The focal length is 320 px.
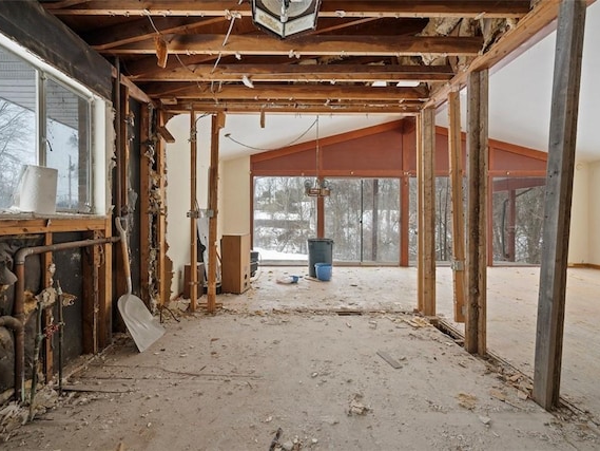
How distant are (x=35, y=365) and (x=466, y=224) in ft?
9.59

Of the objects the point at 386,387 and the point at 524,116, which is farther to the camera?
the point at 524,116

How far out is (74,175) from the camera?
2265 mm

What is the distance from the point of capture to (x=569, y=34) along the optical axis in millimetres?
1659

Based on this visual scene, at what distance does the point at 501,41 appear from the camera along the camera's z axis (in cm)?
218

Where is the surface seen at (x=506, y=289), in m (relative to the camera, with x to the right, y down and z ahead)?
(3.06, 0.95, 4.88)

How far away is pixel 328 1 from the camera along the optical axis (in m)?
2.01

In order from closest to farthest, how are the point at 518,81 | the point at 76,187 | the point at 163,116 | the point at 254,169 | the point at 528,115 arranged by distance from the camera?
the point at 76,187, the point at 163,116, the point at 518,81, the point at 528,115, the point at 254,169

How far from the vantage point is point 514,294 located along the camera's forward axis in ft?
15.1

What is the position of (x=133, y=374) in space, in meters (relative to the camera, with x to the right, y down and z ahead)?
(-1.10, 0.98, 2.08)

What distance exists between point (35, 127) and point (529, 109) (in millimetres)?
6533

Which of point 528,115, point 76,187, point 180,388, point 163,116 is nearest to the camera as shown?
point 180,388

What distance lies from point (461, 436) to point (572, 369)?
1.31m

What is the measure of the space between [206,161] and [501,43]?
4533mm

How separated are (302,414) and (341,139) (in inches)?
252

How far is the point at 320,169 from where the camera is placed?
7.29 m

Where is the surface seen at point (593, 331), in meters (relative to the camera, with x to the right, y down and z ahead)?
(2.66, 0.96, 3.02)

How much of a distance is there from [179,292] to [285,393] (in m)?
2.75

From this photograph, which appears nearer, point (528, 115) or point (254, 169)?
point (528, 115)

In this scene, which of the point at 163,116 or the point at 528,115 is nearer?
the point at 163,116

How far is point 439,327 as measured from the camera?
10.6 feet

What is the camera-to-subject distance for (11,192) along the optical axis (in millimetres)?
1698

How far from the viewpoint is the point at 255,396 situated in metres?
1.84
